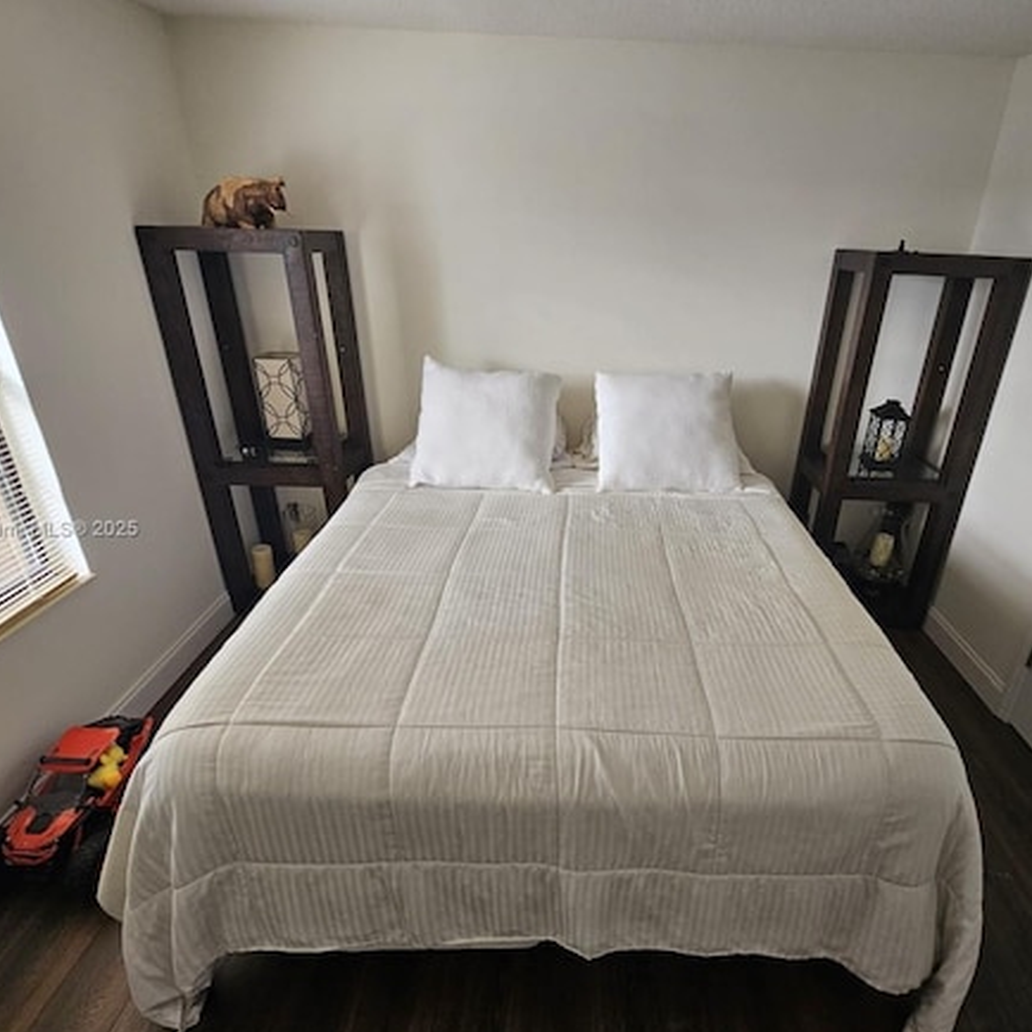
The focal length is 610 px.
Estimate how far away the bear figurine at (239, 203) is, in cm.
216.4
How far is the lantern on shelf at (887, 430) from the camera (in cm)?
261.3
